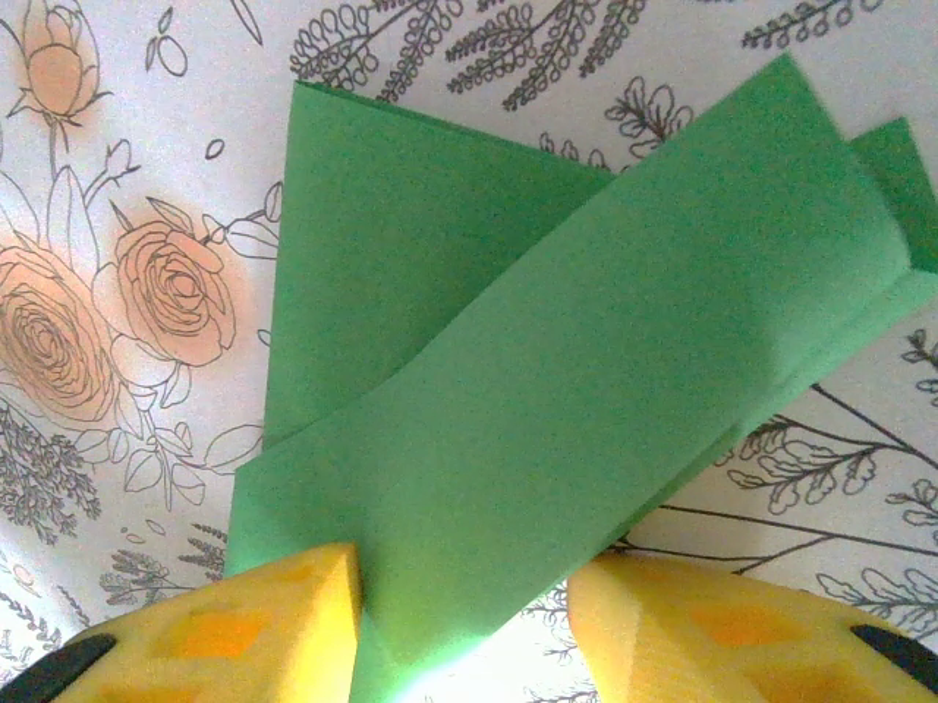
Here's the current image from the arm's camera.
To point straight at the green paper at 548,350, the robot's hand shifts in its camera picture up.
